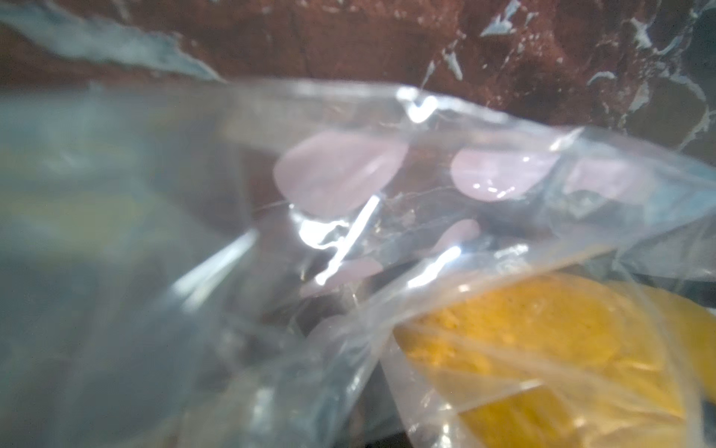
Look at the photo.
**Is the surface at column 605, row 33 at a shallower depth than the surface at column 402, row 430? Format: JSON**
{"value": false}

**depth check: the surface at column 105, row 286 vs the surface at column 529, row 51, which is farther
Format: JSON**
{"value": "surface at column 529, row 51"}

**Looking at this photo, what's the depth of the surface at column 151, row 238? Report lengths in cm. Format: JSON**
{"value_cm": 6.3}

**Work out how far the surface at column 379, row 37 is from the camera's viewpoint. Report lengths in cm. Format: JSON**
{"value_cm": 6.9}

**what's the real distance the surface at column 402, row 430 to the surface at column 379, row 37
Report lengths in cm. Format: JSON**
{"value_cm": 9.7}

